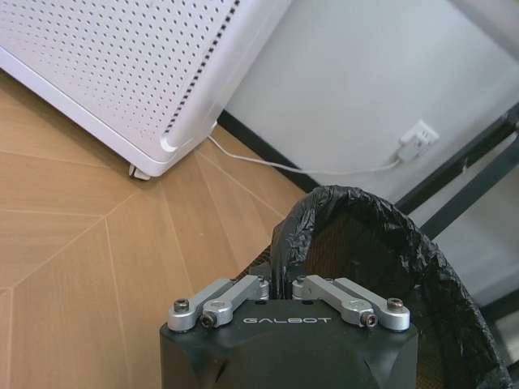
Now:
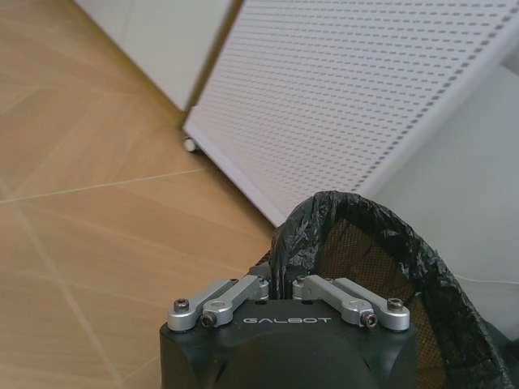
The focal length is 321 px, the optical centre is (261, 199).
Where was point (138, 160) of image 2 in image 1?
out of view
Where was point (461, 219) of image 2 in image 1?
[326, 115]
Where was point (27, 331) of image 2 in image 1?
out of view
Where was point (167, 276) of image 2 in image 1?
out of view
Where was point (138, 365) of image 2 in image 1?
out of view
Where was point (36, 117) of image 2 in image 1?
out of view
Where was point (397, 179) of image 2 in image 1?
[260, 77]
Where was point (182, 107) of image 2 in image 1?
out of view
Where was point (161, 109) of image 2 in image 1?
out of view
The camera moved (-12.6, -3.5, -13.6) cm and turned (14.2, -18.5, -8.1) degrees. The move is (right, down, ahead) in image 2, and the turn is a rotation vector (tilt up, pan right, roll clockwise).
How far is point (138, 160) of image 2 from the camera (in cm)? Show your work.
Match in image 1: out of view, so can't triangulate
Estimated depth ~ 86.9 cm
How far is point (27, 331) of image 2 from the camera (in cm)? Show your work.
Match in image 1: out of view, so can't triangulate
Estimated depth ~ 46.1 cm
